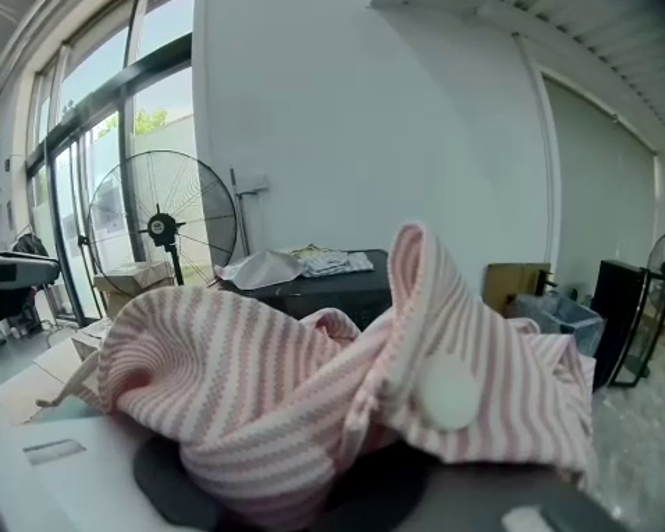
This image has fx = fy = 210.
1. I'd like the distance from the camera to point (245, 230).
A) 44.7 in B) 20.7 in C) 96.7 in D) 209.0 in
A
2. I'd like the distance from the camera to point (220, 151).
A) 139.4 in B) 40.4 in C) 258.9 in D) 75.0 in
B
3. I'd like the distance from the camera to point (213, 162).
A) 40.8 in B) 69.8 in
A
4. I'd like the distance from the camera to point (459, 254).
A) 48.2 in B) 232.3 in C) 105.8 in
A
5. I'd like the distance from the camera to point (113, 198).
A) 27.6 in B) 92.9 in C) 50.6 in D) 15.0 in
C
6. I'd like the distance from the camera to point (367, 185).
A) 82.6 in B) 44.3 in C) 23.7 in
B
